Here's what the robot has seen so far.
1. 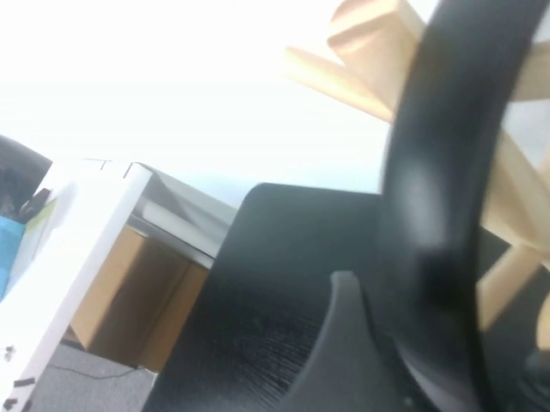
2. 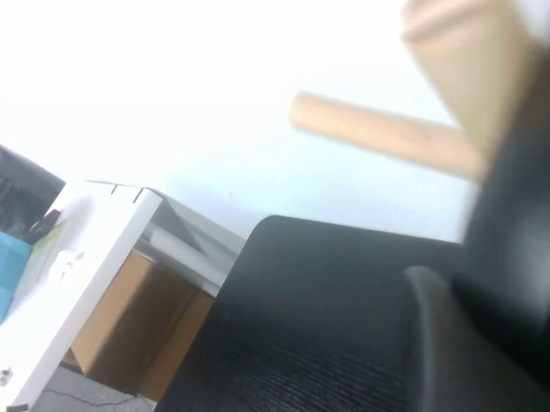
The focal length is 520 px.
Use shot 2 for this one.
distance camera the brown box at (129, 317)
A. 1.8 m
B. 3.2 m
A
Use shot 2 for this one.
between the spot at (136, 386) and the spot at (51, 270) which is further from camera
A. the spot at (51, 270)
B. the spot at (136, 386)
B
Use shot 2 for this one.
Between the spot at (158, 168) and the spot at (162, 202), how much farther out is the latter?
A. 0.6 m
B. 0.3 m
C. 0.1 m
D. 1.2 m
B
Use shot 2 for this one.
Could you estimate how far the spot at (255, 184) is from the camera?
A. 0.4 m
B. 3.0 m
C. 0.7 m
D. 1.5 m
C
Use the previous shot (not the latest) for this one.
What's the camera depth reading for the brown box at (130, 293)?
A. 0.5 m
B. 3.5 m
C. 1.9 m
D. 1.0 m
C
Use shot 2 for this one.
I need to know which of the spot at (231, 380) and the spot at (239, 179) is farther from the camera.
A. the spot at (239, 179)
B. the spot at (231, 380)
A
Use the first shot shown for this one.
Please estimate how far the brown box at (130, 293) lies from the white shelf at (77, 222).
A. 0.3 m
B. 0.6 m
B
